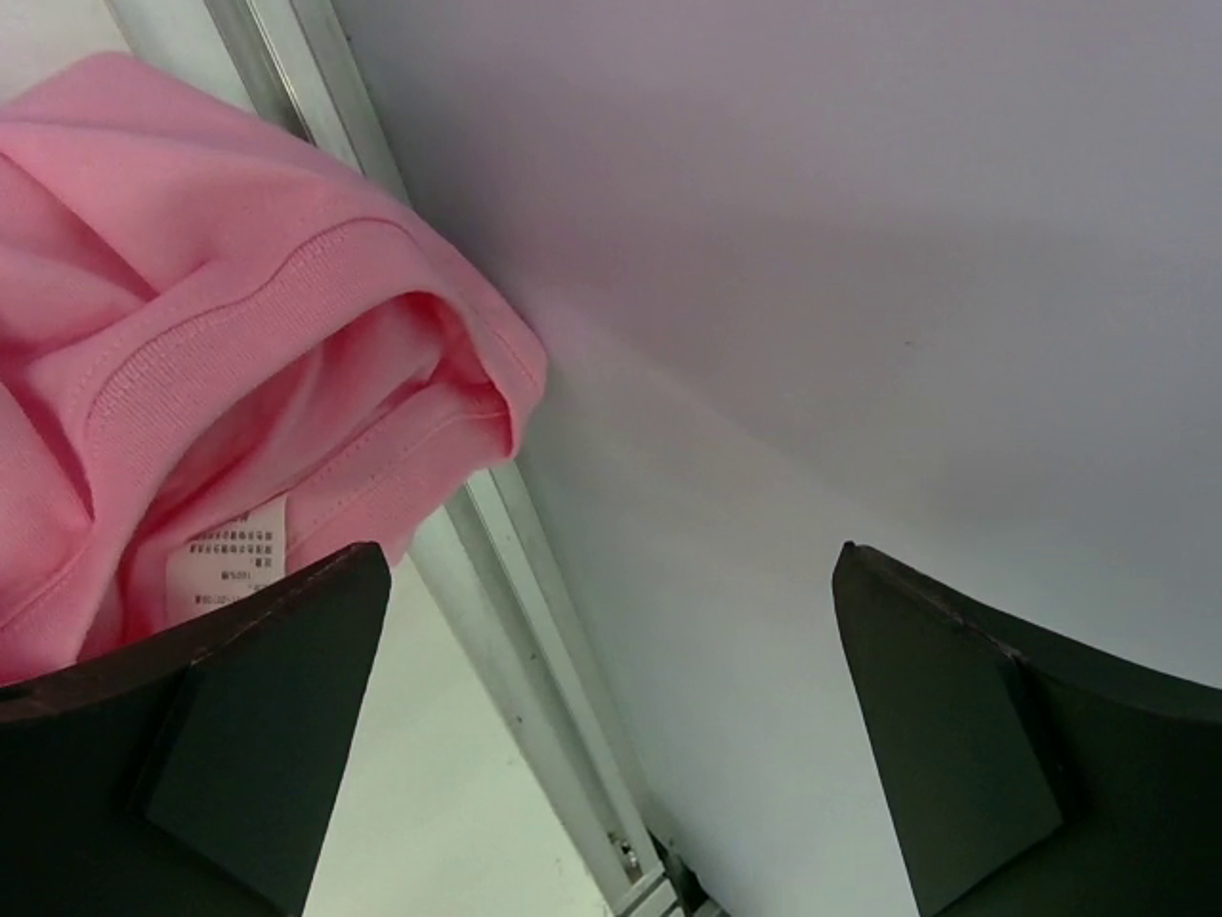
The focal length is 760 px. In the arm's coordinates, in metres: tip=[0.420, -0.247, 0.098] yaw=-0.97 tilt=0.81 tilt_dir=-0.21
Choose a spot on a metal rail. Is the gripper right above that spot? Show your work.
Metal rail: pixel (514, 629)
Going straight down, the gripper lands at: (475, 481)
Offset right in the picture ≈ 0.038 m
Offset up in the picture ≈ -0.086 m
Picture right, in the arm's axes = (cos(yaw), sin(yaw)) = (cos(-0.97), sin(-0.97)) = (0.565, -0.825)
Picture up, in the arm's axes = (-sin(yaw), cos(yaw)) = (0.825, 0.565)
Move = offset right × picture right + offset up × picture up = 0.038 × (0.565, -0.825) + (-0.086) × (0.825, 0.565) = (-0.049, -0.080) m
Goal = tip + move = (0.420, -0.247) + (-0.049, -0.080) = (0.371, -0.327) m
Distance to move = √((-0.049)² + (-0.080)²) = 0.094 m
Lined up (within 0.02 m)? 0.094 ≥ 0.02, so no
